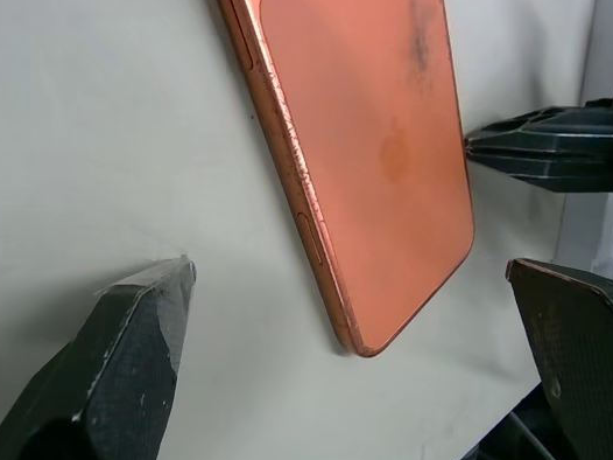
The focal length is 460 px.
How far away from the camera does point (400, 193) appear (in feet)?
0.457

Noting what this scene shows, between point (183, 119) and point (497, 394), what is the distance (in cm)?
21.0

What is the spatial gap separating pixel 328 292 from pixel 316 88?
5.6 centimetres

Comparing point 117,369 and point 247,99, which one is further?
point 247,99

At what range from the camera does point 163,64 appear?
0.094 meters

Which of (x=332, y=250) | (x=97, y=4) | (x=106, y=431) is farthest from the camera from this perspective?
(x=332, y=250)

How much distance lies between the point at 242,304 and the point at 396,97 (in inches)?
2.81

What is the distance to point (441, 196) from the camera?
0.157m

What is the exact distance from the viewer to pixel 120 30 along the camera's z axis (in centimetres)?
8.8

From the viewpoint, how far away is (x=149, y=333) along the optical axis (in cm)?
7.4

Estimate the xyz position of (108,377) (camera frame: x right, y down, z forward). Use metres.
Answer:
(-0.027, 0.020, 0.061)

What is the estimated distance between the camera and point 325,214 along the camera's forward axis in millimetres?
120

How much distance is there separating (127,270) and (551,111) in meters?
0.152

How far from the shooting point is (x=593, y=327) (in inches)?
2.87

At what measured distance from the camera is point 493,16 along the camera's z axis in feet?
0.575

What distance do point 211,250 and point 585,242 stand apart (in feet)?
0.714

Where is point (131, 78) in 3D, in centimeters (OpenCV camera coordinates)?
(-3.5, -3.0, 9.1)

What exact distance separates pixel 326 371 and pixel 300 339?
0.018 metres

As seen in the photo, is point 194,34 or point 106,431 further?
point 194,34

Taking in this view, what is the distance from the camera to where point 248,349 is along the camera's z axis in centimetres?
12.0

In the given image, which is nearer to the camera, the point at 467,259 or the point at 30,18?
the point at 30,18

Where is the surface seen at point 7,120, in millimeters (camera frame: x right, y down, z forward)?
(-52, -19, 79)

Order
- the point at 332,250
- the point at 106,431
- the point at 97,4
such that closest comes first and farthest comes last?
the point at 106,431
the point at 97,4
the point at 332,250
